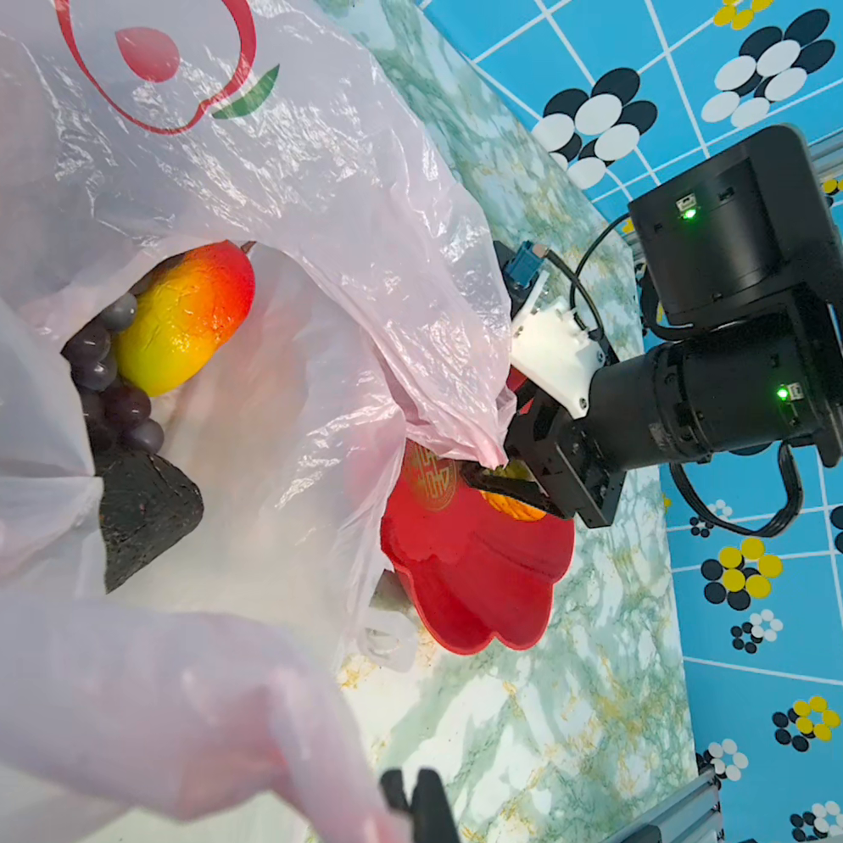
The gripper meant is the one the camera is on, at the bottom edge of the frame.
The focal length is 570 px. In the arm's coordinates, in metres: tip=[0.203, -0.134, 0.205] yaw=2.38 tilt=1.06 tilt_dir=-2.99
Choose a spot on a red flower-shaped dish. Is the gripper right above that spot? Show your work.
Red flower-shaped dish: pixel (481, 563)
Spot straight below the gripper: (23, 723)
Gap right in the picture ≈ 0.287 m
Gap up in the picture ≈ 0.087 m
Picture right, in the arm's axes = (cos(yaw), sin(yaw)) = (cos(2.38), sin(2.38)) = (-0.724, 0.690)
Picture up, in the arm's axes = (-sin(yaw), cos(yaw)) = (-0.690, -0.724)
Move = gap right × picture right + gap up × picture up = 0.287 × (-0.724, 0.690) + 0.087 × (-0.690, -0.724) = (-0.268, 0.135) m
New position = tip + move = (0.203, -0.134) + (-0.268, 0.135) = (-0.065, 0.001) m
Distance to move = √((-0.268)² + 0.135²) = 0.300 m
Lined up (within 0.02 m)? 0.300 ≥ 0.02, so no
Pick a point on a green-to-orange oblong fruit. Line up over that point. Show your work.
Green-to-orange oblong fruit: pixel (198, 302)
Spot straight below the gripper: (23, 723)
Gap right in the picture ≈ 0.025 m
Gap up in the picture ≈ 0.163 m
Picture right, in the arm's axes = (cos(yaw), sin(yaw)) = (cos(2.38), sin(2.38)) = (-0.724, 0.690)
Picture up, in the arm's axes = (-sin(yaw), cos(yaw)) = (-0.690, -0.724)
Move = gap right × picture right + gap up × picture up = 0.025 × (-0.724, 0.690) + 0.163 × (-0.690, -0.724) = (-0.131, -0.101) m
New position = tip + move = (0.203, -0.134) + (-0.131, -0.101) = (0.072, -0.235) m
Distance to move = √((-0.131)² + (-0.101)²) = 0.165 m
Already lined up (within 0.02 m)? 0.165 ≥ 0.02, so no
